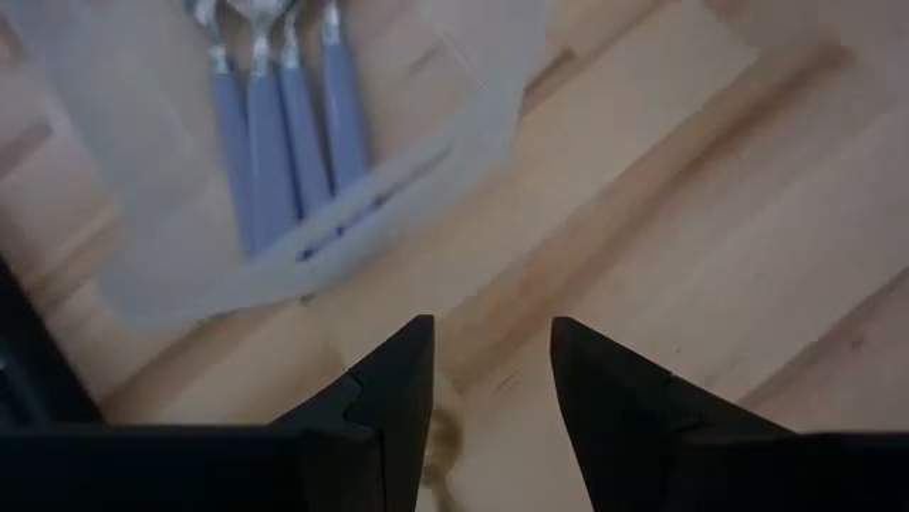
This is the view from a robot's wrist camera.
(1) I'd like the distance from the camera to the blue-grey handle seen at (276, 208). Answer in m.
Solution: about 0.182 m
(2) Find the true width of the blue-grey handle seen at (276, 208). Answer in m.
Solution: about 0.015 m
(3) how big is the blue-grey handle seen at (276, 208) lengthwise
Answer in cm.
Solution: about 7.3 cm
